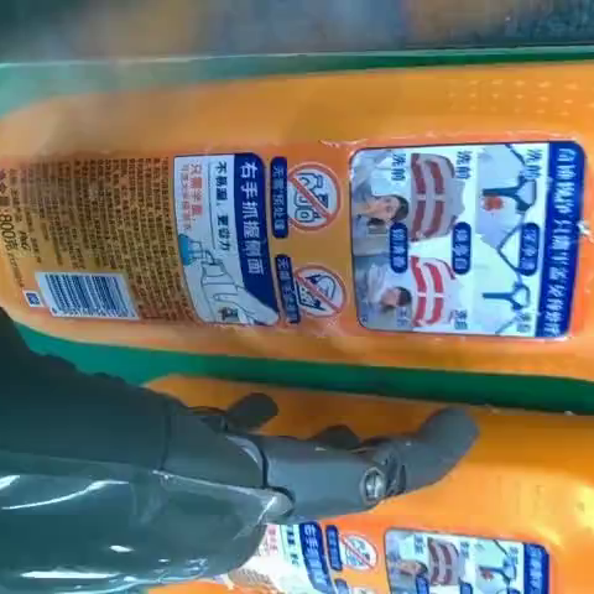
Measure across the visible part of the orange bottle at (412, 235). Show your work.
Physical size ≈ 7.9 cm
Opposite edges: (408, 70), (416, 367)
Size in pixels = √((416 - 408)² + (367 - 70)²) = 297 px
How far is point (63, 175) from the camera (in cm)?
15.2
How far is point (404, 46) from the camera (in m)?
0.16
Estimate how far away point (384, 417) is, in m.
0.20
